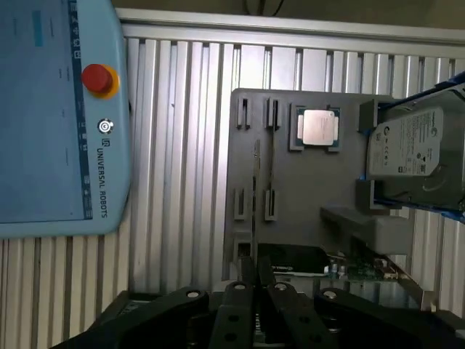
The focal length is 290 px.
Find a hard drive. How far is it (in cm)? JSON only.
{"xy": [407, 145], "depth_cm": 27.8}
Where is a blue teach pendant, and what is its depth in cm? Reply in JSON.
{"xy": [58, 116], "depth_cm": 32.2}
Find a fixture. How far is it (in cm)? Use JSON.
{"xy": [305, 189], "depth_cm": 35.7}
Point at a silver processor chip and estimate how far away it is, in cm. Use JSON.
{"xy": [320, 127], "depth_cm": 34.3}
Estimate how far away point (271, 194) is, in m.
0.338
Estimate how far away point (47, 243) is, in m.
0.355
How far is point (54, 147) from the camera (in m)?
0.325
